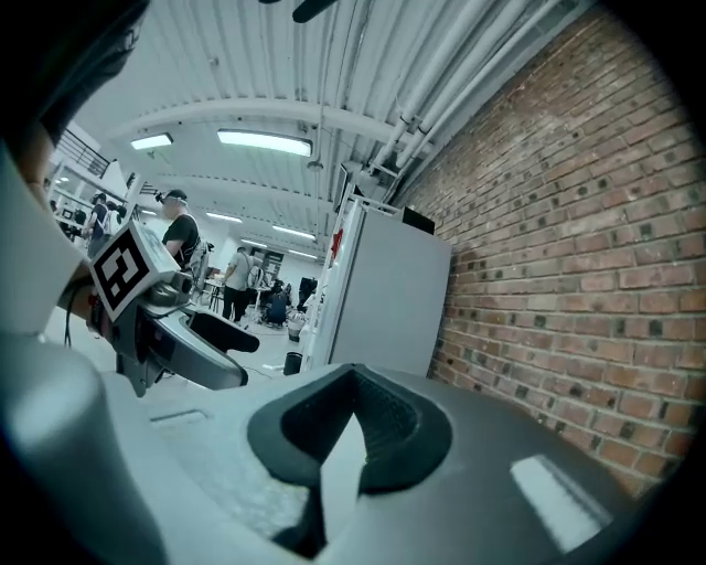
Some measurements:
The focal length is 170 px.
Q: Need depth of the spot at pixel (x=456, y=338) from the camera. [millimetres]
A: 706 mm or so.
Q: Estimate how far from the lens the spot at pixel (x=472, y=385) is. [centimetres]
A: Looks like 53.0 cm.
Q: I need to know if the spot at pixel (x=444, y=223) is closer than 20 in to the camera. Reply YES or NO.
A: NO
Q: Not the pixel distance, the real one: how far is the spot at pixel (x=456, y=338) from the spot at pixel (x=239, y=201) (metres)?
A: Just about 4.988 m.
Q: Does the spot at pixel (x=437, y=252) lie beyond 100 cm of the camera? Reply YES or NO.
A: NO
